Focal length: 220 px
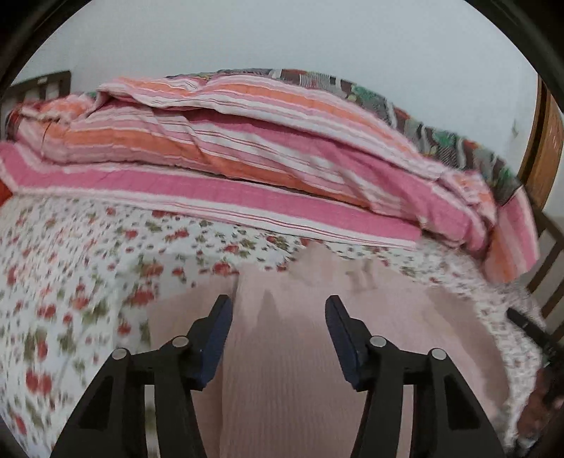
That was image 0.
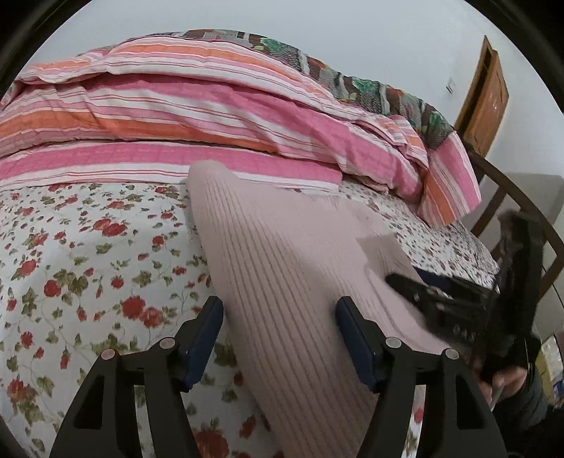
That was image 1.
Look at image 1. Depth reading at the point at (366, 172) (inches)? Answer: about 17.7 inches
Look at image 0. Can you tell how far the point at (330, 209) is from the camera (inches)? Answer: about 15.2 inches
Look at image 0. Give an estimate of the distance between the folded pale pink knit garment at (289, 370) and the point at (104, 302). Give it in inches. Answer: about 7.2 inches
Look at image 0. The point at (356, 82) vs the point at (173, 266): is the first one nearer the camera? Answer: no
